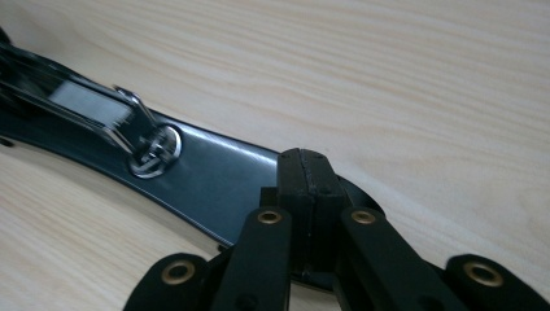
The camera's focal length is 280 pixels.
> Tell me how far it is between the spot at (43, 48) and the spot at (288, 196). Answer in inches. Tell me briefly.
approx 8.4 in
> From the camera, how far is the spot at (105, 227) (inches)? Tell me briefly.
About 5.2 in.
> Camera distance of the spot at (190, 166) (inches)? Tell me briefly.
Around 5.0 in.
